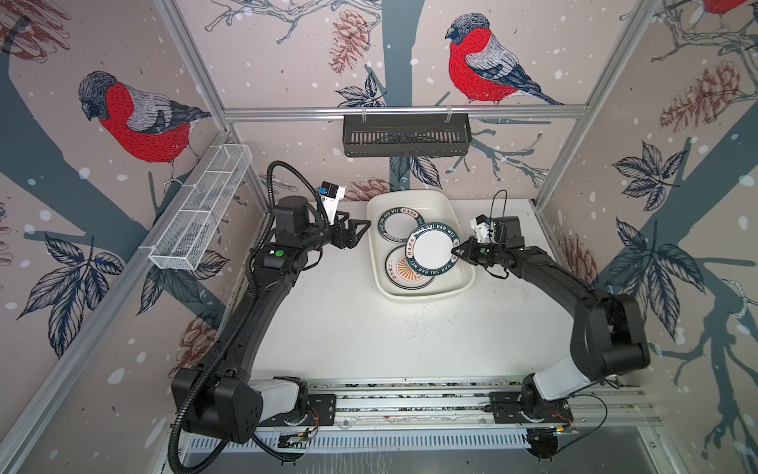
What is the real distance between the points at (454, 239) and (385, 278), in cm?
26.9
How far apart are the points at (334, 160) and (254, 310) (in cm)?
76.7
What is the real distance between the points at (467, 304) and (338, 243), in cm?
51.3
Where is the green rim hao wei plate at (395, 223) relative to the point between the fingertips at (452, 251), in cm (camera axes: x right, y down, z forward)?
-17.1, -9.1, 25.8
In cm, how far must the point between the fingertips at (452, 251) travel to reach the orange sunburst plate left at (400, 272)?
20.4
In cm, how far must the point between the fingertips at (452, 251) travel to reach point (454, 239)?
3.9
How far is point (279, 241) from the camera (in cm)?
58.0
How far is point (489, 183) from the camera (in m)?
1.211
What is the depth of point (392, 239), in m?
1.082
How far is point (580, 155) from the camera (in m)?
1.015
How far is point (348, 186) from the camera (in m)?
1.214
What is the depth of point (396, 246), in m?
1.066
